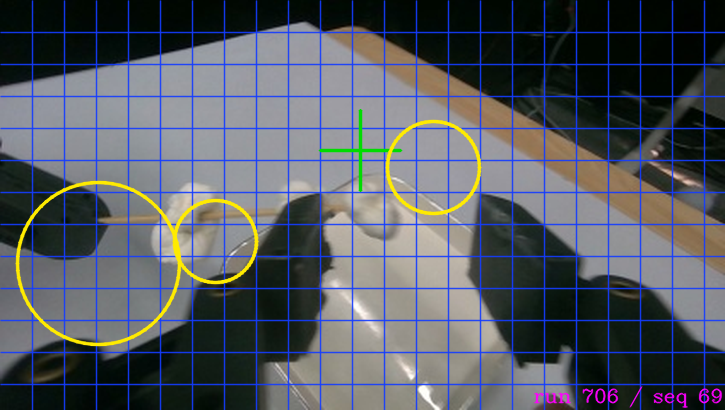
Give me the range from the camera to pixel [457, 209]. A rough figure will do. 29 cm
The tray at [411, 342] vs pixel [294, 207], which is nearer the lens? Pixel [294, 207]
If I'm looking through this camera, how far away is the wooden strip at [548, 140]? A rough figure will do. 41 cm
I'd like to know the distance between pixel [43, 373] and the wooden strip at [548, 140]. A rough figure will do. 45 cm
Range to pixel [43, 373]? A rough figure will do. 5 cm
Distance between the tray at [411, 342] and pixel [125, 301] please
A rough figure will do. 17 cm
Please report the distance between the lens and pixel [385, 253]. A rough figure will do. 25 cm
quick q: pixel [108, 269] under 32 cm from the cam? Yes
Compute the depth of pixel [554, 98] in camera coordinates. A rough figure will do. 166 cm
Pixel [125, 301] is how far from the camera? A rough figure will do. 22 cm
